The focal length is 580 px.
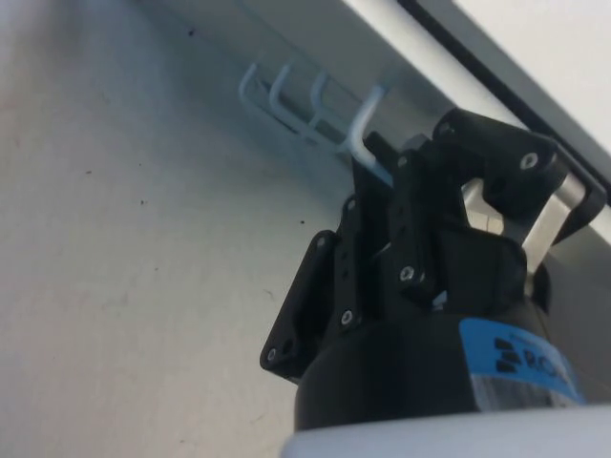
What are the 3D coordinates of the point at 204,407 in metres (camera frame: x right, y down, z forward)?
(-0.097, 0.160, 0.553)

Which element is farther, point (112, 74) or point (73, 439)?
point (73, 439)

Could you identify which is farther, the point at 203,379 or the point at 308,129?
the point at 203,379

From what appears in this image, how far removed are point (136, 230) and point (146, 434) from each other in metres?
0.20

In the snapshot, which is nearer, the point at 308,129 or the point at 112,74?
the point at 112,74

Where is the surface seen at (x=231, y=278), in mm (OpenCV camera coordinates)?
(-69, 36, 528)

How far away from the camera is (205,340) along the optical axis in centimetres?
53.6

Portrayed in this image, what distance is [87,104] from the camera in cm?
45.0

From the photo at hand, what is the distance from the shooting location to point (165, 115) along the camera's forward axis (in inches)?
18.59

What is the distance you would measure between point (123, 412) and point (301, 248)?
8.58 inches

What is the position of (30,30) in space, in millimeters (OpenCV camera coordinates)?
(-201, -152, 425)

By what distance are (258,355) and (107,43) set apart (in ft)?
0.99

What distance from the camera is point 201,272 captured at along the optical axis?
20.37 inches

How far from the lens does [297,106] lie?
49.4 cm

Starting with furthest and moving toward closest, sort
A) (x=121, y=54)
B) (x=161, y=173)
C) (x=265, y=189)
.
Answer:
(x=265, y=189) → (x=161, y=173) → (x=121, y=54)

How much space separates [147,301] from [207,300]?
52mm

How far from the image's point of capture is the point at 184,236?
0.50 metres

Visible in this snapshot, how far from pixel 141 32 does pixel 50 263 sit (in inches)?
7.75

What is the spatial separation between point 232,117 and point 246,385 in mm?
255

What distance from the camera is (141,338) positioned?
51.4cm

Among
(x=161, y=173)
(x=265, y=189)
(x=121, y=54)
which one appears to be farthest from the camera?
(x=265, y=189)

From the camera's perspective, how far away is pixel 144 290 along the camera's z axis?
50.4 cm

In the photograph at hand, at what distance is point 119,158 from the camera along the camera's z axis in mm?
469
